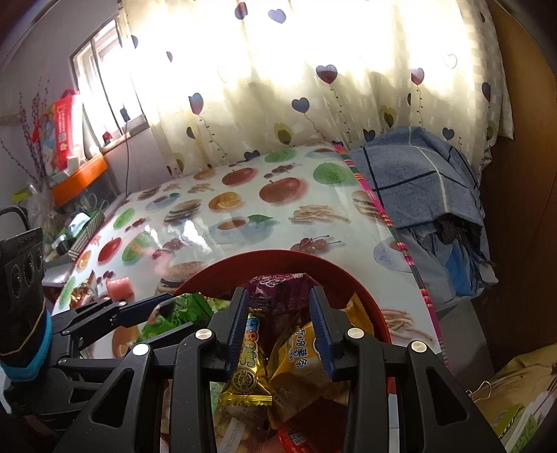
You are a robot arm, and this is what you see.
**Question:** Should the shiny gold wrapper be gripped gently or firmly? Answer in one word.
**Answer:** Gently

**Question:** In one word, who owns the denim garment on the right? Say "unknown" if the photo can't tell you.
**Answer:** Unknown

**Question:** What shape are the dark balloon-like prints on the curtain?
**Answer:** Heart-shaped

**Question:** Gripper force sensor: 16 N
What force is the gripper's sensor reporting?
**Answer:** 16 N

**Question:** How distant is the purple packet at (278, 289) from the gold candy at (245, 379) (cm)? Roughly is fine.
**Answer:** 8 cm.

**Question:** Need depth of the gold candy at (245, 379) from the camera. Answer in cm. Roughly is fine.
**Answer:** 12 cm.

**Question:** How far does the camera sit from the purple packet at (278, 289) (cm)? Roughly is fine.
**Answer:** 17 cm.

